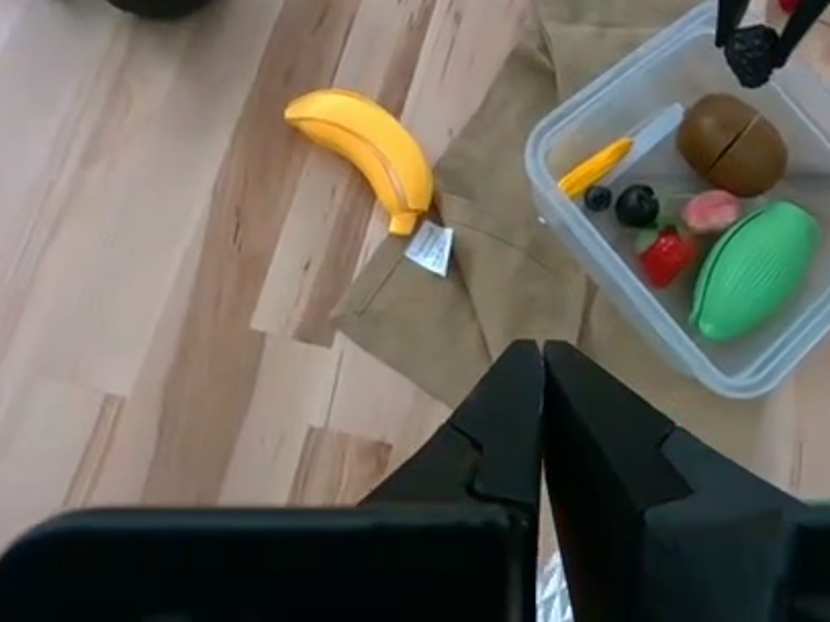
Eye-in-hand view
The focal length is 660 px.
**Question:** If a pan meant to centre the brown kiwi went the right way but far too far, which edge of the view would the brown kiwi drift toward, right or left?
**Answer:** Left.

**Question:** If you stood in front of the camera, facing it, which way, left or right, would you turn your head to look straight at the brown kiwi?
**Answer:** Left.

